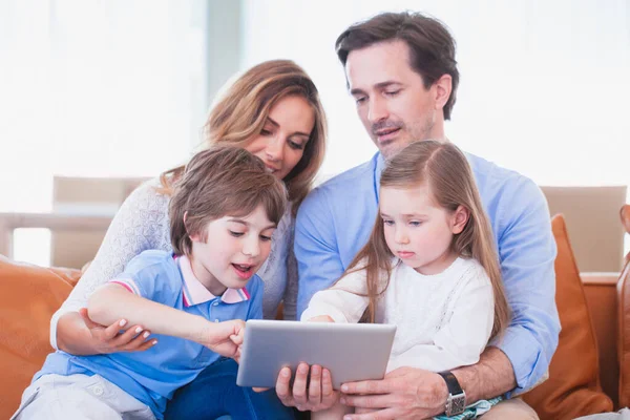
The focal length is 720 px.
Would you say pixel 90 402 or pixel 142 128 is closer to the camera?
pixel 90 402

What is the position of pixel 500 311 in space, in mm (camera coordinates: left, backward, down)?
(-428, -1661, 234)

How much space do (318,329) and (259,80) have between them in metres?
0.85

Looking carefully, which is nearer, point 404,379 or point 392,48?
point 404,379

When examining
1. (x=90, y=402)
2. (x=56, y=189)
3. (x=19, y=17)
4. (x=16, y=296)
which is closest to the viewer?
(x=90, y=402)

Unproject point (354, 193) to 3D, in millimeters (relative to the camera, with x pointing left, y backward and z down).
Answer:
(-108, -1977, -45)

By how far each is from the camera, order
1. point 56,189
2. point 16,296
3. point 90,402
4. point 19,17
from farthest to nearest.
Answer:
1. point 19,17
2. point 56,189
3. point 16,296
4. point 90,402

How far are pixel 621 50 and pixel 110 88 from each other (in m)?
2.99

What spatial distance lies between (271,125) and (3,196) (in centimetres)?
271

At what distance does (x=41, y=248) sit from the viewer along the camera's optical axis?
4.15 metres

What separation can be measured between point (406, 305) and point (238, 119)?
0.65m

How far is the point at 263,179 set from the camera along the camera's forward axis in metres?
1.61

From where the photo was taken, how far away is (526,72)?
4188 millimetres

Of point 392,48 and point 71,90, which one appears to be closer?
point 392,48

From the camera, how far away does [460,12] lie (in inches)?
166

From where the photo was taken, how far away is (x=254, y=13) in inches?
173

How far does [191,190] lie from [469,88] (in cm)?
292

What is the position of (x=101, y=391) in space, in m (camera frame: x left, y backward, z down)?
(0.45, -1.51, 0.38)

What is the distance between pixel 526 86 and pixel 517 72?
0.32ft

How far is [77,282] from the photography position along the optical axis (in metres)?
1.87

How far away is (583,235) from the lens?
2564 mm

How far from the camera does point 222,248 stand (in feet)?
5.08

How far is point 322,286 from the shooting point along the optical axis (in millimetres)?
1843
